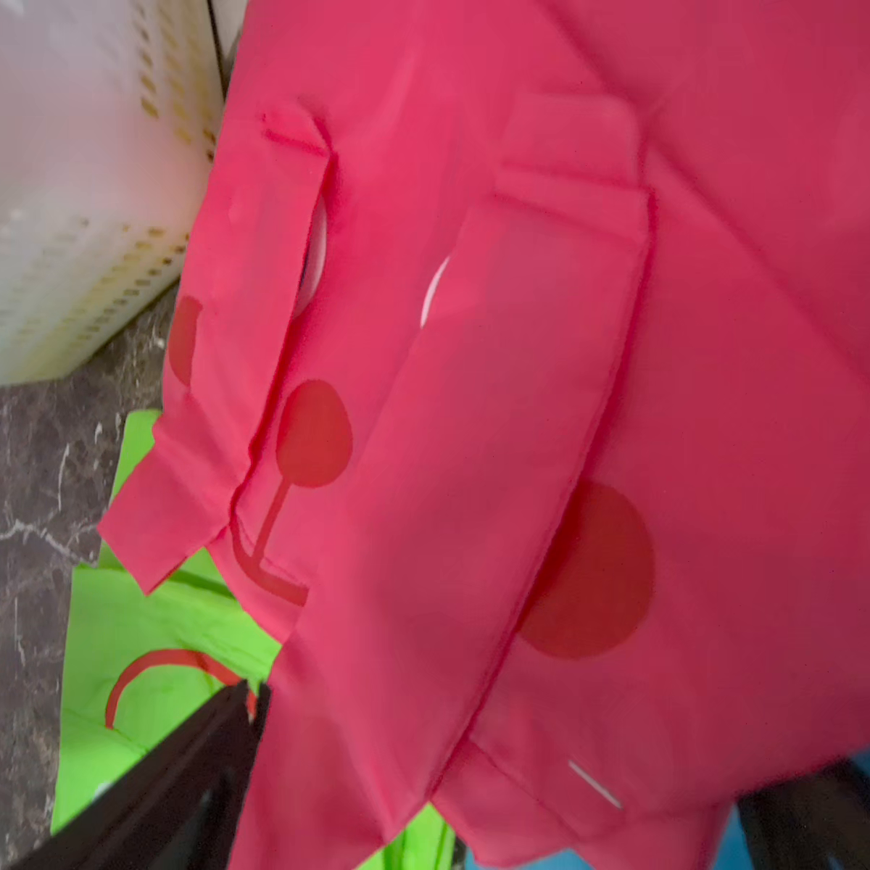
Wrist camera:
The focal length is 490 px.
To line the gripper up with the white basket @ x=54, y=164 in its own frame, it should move 0.140 m to the left and 0.091 m up.
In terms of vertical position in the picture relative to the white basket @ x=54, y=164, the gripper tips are further down.
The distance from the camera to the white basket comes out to 0.158 m.
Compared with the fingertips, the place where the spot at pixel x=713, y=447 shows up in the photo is higher.
